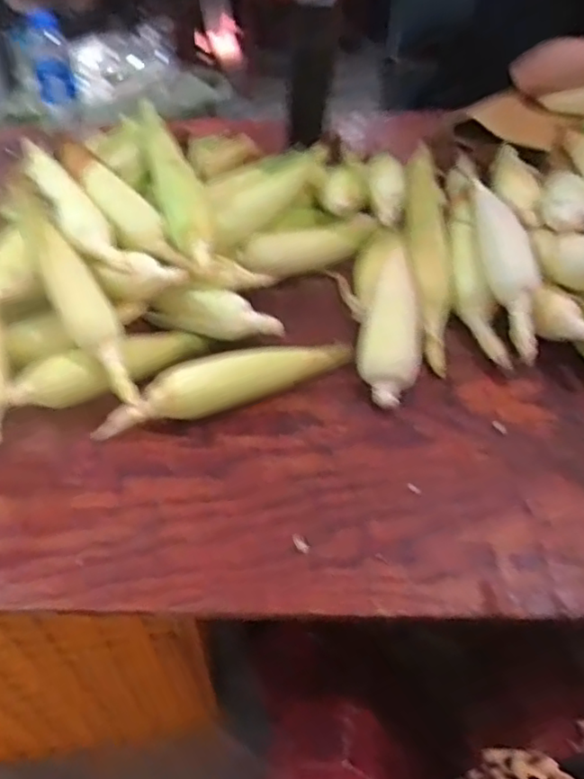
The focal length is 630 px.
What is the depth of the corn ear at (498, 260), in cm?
75.6
